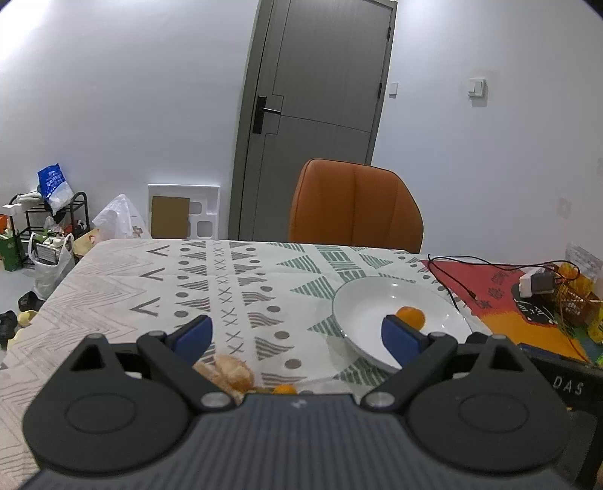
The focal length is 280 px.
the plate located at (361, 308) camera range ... 391 mm
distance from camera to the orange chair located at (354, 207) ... 875 mm
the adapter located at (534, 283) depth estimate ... 512 mm
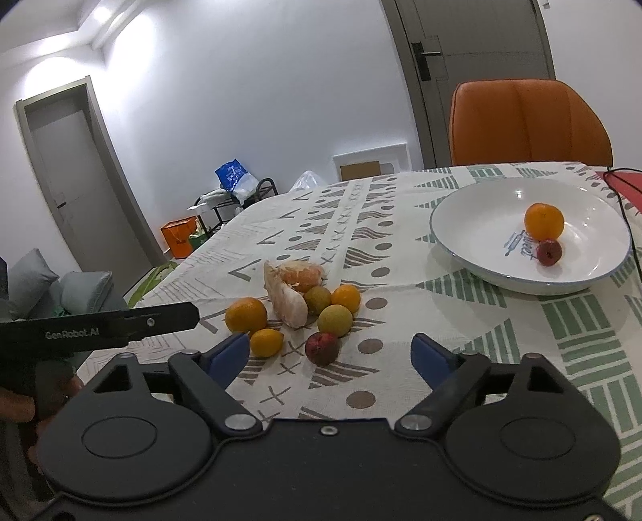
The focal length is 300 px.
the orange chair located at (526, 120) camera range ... 592 mm
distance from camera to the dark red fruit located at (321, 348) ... 209 mm
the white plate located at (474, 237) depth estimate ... 284 mm
